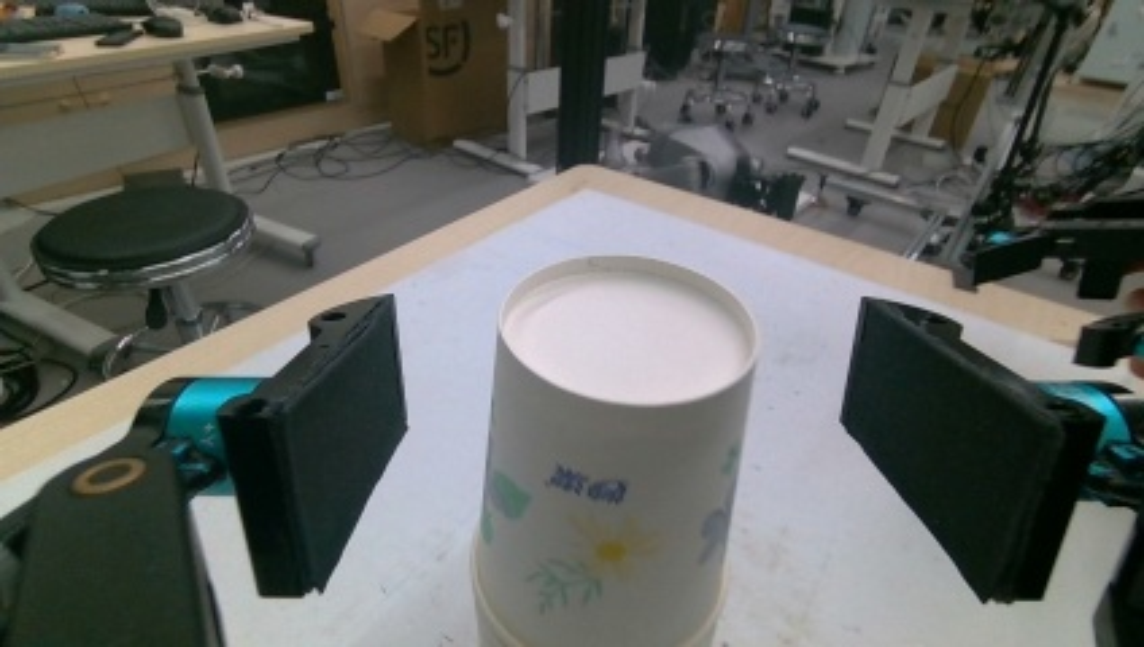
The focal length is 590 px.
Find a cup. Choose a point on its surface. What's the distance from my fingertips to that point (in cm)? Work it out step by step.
Where the fingertips would meet: at (621, 361), depth ≈ 11.4 cm
Cup: at (624, 335), depth ≈ 12.0 cm
Forward = object depth - fingertip depth = 12.0 - 11.4 = 0.6 cm
Right of the fingertips ≈ 0.1 cm
Down from the fingertips ≈ -0.5 cm
Straight-line distance = √(forward² + right² + down²) = √(0.6² + 0.1² + (-0.5)²) = 0.8 cm
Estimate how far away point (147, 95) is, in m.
1.56
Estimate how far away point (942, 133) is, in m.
2.95
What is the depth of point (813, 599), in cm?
27.2
